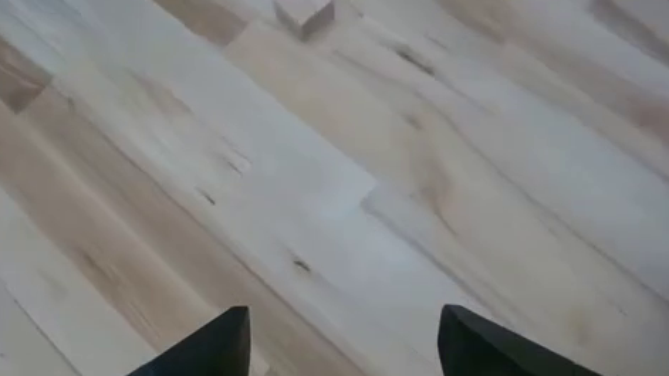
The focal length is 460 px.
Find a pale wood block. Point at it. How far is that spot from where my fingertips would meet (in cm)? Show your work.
Where the fingertips would meet: pixel (347, 327), depth ≈ 10.9 cm
Pale wood block: pixel (308, 20), depth ≈ 32.0 cm
Ahead = object depth − fingertip depth = 32.0 − 10.9 = 21.1 cm
Right of the fingertips ≈ -0.6 cm
Down from the fingertips ≈ -17.7 cm
Straight-line distance = √(ahead² + right² + down²) = √(21.1² + (-0.6)² + (-17.7)²) = 27.5 cm
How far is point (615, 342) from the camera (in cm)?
26.2
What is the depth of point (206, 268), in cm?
29.8
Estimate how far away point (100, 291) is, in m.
0.303
